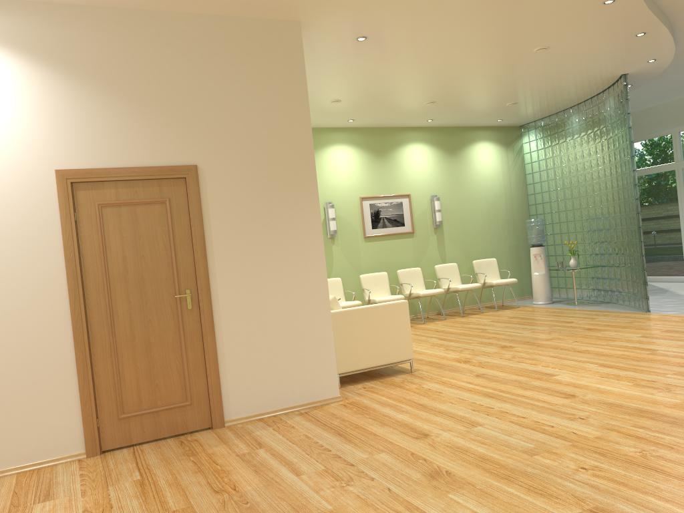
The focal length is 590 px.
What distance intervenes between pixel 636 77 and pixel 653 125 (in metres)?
3.71

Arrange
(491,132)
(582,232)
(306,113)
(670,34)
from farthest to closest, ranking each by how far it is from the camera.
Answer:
(491,132)
(582,232)
(670,34)
(306,113)

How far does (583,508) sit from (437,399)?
220cm

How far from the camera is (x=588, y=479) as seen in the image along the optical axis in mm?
3082

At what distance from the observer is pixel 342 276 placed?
32.1ft

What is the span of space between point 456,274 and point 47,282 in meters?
7.50

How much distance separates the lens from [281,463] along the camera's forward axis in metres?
3.81

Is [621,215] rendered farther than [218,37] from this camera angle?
Yes

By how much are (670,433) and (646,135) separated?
9988mm

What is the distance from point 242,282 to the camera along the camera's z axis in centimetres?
488

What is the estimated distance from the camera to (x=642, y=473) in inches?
122

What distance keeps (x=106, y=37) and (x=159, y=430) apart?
9.94 ft

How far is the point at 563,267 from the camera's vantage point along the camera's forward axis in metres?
10.1

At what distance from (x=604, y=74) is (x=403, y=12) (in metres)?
4.28

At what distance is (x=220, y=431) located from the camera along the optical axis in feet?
15.3

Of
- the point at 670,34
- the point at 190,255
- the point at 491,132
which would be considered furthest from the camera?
the point at 491,132

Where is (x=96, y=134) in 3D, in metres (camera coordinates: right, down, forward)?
(-1.84, -0.92, 4.45)

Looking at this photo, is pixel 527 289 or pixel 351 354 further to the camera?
pixel 527 289

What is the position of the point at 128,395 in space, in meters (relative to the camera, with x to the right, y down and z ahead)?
(-1.62, 1.05, 4.49)

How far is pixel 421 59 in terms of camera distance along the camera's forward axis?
662 cm

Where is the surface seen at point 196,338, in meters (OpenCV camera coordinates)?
(-1.16, 0.66, 4.72)

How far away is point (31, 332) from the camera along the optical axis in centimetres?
422

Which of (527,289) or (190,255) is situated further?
(527,289)
